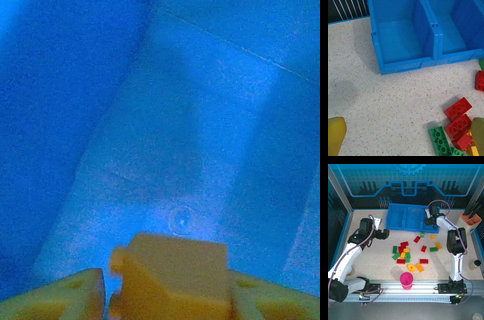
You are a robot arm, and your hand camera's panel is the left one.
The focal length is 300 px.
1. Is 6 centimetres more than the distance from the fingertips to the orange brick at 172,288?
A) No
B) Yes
B
